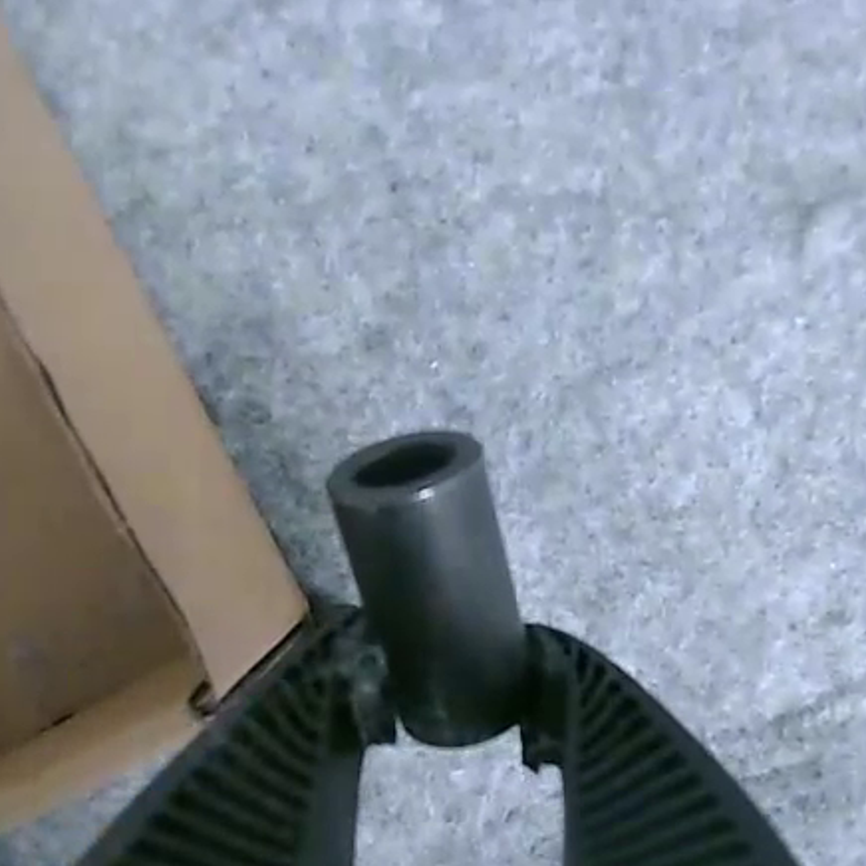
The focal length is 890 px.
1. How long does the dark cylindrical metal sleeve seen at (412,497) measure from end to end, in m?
about 0.039 m
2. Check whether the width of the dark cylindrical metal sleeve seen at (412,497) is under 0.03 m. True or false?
true
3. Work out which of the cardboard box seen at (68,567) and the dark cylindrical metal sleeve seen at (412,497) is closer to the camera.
the dark cylindrical metal sleeve
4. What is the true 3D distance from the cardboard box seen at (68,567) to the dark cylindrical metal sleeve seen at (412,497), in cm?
about 10.7 cm
